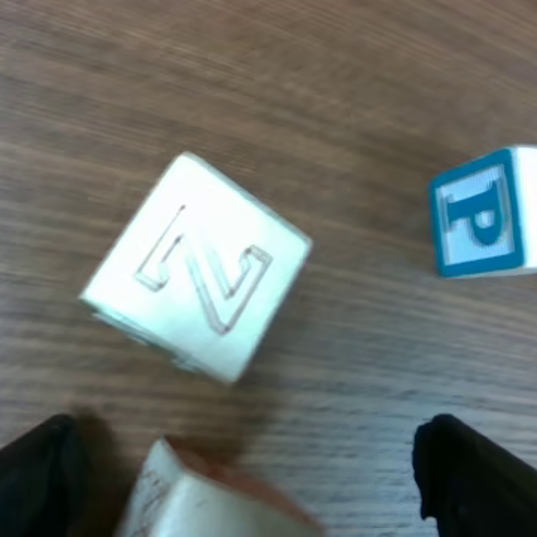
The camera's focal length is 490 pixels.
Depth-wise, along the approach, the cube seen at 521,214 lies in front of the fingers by 4 centimeters.
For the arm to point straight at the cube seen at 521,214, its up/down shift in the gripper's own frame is 3 centimeters up.
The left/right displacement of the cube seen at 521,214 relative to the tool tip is 6 centimeters right.
